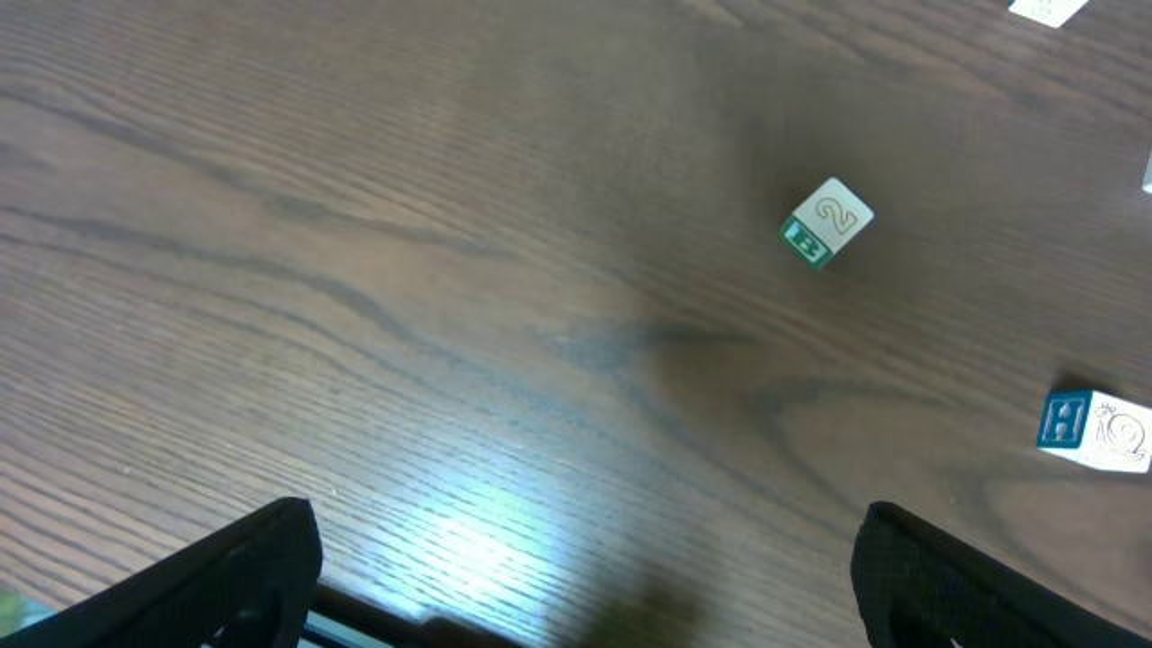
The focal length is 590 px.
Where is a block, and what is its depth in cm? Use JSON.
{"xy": [1093, 425], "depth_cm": 27.0}
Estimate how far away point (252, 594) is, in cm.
7.9
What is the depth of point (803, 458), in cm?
30.5
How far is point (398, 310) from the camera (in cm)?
33.2
